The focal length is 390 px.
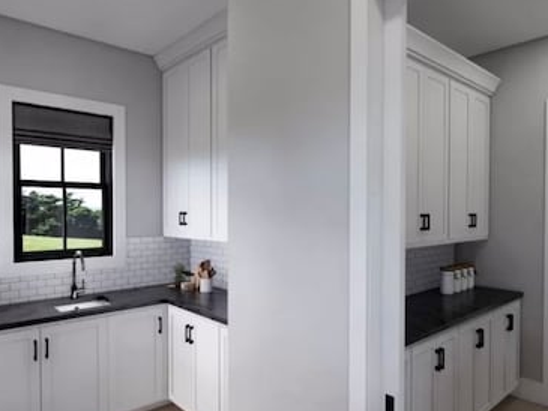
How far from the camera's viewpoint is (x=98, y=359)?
2.73m

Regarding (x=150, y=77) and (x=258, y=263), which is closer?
(x=258, y=263)

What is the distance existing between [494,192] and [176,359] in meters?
3.02

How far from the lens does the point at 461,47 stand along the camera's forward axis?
11.0 feet

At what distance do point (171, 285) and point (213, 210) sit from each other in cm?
106

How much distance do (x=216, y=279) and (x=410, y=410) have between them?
1.88m

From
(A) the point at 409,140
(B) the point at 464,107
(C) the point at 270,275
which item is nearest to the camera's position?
(C) the point at 270,275

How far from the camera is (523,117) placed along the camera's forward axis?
331cm

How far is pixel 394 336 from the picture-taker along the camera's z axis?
1308 mm

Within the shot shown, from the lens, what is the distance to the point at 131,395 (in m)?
2.89

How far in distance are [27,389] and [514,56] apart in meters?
4.44

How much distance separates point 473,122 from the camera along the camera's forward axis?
3.15m

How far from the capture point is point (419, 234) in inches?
100

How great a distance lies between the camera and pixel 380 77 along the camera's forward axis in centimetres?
133

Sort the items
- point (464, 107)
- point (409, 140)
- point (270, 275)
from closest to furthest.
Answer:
1. point (270, 275)
2. point (409, 140)
3. point (464, 107)

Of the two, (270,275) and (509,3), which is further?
(509,3)

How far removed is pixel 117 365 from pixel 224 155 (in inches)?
68.9

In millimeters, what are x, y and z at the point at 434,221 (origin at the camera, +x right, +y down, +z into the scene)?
(1085, 111, 2697)

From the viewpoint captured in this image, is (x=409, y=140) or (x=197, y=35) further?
(x=197, y=35)

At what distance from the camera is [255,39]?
5.58 ft

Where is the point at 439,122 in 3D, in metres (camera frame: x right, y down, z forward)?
(1.12, -0.57, 2.73)

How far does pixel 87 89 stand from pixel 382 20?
267cm

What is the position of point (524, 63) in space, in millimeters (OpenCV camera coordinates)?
(2036, -1154, 3300)
